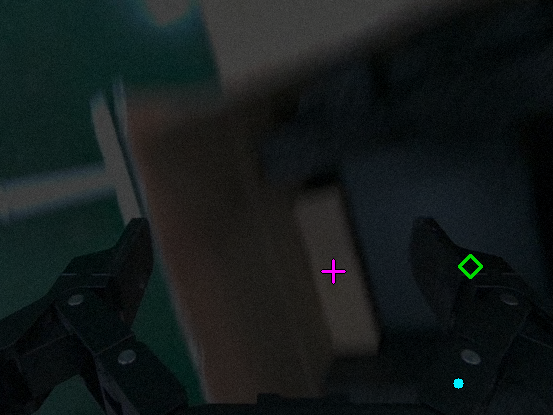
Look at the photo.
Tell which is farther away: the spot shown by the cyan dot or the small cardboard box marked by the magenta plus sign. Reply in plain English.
the small cardboard box marked by the magenta plus sign
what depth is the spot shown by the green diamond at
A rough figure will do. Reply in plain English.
13 centimeters, roughly.
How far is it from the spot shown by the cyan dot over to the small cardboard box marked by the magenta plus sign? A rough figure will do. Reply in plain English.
Best guess: 36 centimeters.
